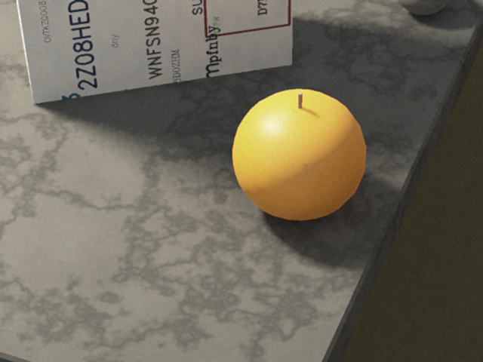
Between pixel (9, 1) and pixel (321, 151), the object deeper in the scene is pixel (9, 1).
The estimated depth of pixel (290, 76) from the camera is 87.4 centimetres.
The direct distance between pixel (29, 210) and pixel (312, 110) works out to 17.5 centimetres.
